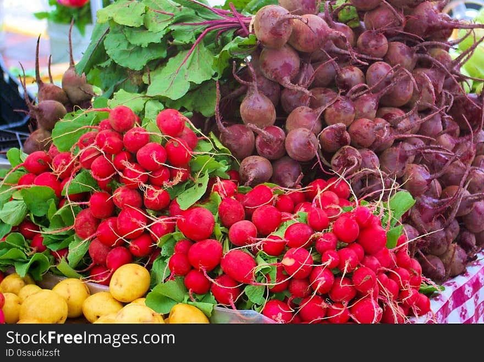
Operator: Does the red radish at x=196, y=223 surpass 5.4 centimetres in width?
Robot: No
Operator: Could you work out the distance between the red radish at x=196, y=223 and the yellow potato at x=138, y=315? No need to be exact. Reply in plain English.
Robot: The straight-line distance between the red radish at x=196, y=223 and the yellow potato at x=138, y=315 is 10 centimetres.
